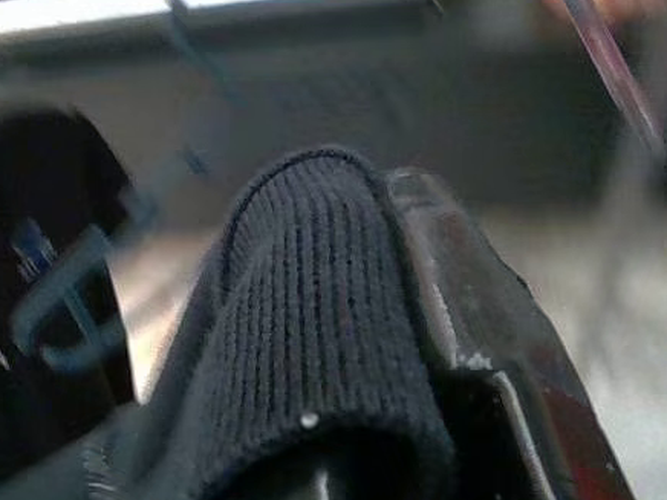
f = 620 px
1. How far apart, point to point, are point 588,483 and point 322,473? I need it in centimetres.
Roughly 3.4 cm in a straight line.
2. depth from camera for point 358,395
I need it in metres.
I'd estimate 0.077 m.
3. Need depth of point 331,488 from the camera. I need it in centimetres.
It's 7.5 cm away.
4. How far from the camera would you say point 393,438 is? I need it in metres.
Depth: 0.078 m.
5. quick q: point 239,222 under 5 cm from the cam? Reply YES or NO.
NO
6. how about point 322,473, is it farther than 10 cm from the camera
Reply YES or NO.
NO
